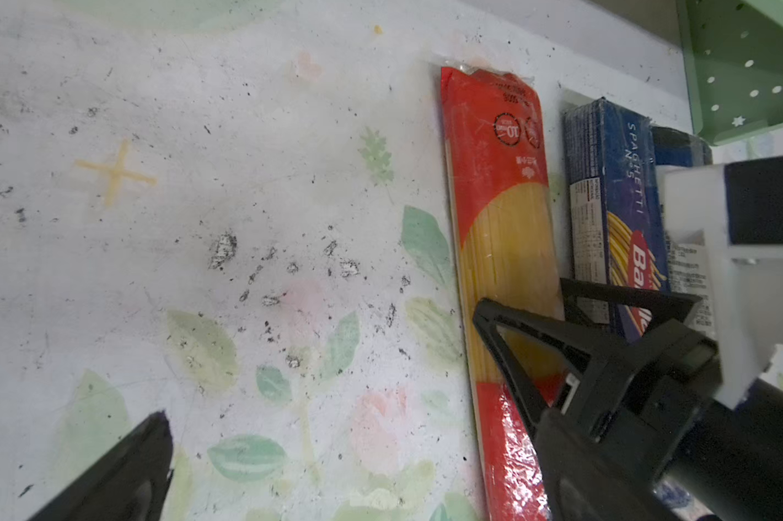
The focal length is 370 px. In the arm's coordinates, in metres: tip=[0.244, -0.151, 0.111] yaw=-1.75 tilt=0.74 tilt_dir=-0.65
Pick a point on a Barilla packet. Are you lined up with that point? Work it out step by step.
Barilla packet: at (614, 198)
Going straight down, the gripper lands at: (285, 368)
Error right in the picture ≈ 0.230 m
Error up in the picture ≈ 0.098 m
Picture right, in the arm's axes = (cos(yaw), sin(yaw)) = (cos(-1.75), sin(-1.75)) = (-0.178, -0.984)
Picture up, in the arm's axes = (-sin(yaw), cos(yaw)) = (0.984, -0.178)
Move = error right × picture right + error up × picture up = 0.230 × (-0.178, -0.984) + 0.098 × (0.984, -0.178) = (0.055, -0.244) m
New position = tip + move = (0.244, -0.151) + (0.055, -0.244) = (0.299, -0.395) m
Length of the move = √(0.055² + (-0.244)²) = 0.250 m
Lined up (within 0.02 m)? 0.250 ≥ 0.02, so no
